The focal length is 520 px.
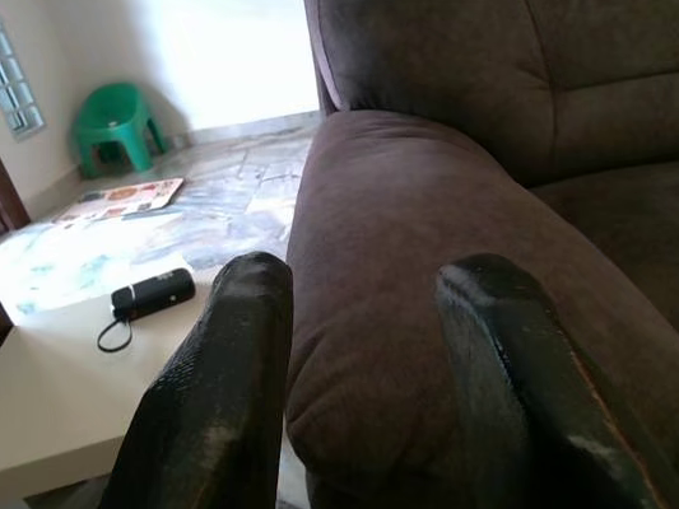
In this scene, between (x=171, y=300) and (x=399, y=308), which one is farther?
(x=171, y=300)

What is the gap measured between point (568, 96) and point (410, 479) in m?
0.662

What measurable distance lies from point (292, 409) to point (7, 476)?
0.453 metres

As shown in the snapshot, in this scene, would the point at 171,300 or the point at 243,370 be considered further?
the point at 171,300

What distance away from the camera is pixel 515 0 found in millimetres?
718

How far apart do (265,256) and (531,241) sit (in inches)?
11.85

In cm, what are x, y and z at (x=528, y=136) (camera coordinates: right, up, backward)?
(27.2, 17.1, -74.6)

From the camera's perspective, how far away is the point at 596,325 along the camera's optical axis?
0.289 m

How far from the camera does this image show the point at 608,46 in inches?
29.00

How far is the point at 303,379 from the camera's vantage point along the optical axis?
29.0 cm

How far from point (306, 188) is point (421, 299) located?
281 millimetres

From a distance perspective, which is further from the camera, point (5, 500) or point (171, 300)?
point (171, 300)

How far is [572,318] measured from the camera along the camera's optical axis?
11.35 inches

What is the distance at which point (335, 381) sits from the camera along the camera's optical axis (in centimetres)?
27.5

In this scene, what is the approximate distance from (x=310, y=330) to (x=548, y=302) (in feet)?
0.791

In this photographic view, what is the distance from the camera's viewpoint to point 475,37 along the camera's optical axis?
714 millimetres

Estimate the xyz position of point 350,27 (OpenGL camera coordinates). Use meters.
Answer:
(0.016, 0.328, -0.733)

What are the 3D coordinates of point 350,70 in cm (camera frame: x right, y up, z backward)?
(1.6, 27.0, -74.8)

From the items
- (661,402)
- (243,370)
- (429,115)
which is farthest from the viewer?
(429,115)

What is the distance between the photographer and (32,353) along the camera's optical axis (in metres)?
0.735

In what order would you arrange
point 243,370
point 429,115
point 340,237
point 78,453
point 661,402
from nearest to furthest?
point 243,370
point 661,402
point 340,237
point 78,453
point 429,115

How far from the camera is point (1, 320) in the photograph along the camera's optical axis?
2.627 ft

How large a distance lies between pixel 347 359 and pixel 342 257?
0.093m
